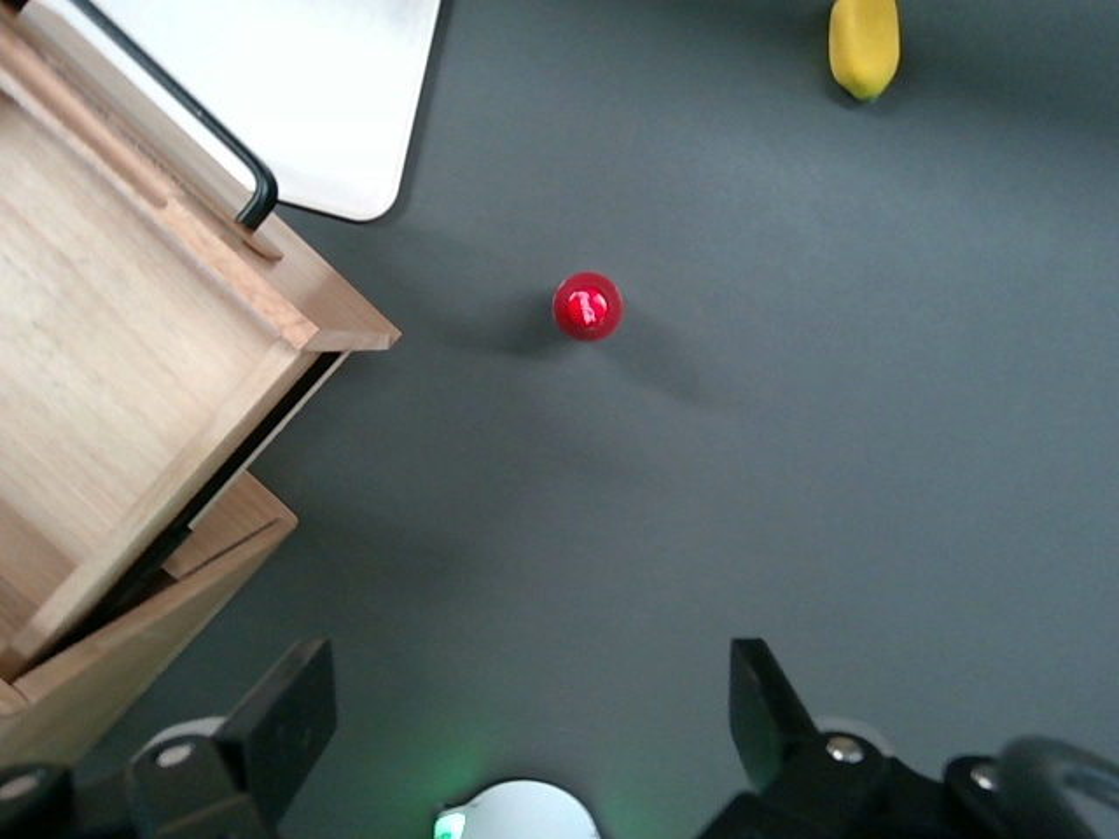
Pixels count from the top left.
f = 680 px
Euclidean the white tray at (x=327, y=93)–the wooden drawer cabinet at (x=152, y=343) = 29.8 cm
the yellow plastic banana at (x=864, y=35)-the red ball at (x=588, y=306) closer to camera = the red ball
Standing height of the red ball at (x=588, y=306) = 18.7 cm
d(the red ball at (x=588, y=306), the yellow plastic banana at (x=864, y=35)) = 33.6 cm
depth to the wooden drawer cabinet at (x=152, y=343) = 41.9 cm
